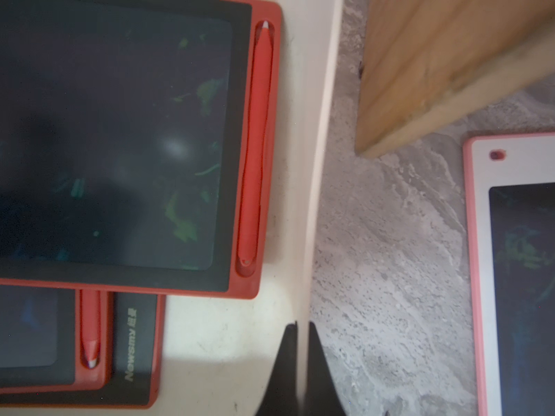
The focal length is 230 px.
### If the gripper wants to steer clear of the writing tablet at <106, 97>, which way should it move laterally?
Right

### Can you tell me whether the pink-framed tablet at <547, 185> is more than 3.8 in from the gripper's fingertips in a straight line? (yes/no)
Yes

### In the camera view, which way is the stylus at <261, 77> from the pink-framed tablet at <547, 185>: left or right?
Left

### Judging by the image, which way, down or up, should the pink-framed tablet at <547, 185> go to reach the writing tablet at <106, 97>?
Up

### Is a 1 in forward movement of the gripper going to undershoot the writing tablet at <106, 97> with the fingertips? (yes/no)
Yes

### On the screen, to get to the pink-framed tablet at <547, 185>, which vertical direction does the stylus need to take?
Down

